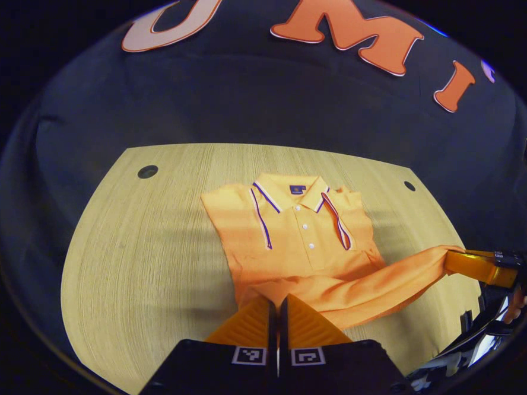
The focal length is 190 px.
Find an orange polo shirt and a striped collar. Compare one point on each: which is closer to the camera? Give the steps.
Orange polo shirt: at (293, 226), depth ≈ 37.7 cm
Striped collar: at (272, 184), depth ≈ 42.9 cm
Compare the depths: 37.7 < 42.9
Answer: orange polo shirt
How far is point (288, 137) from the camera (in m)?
0.522
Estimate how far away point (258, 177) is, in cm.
44.2
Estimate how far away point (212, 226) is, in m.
0.359
